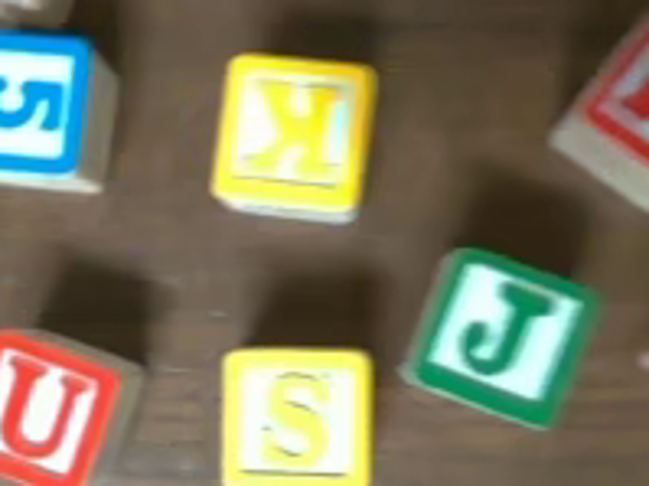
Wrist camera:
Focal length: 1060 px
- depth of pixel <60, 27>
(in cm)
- ~25.9 centimetres
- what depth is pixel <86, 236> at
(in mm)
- ~255 millimetres
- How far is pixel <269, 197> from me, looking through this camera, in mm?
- ~225 millimetres
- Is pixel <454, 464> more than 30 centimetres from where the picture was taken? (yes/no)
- no
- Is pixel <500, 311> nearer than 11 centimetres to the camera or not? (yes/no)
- no
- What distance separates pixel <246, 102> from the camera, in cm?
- ~22.7 centimetres
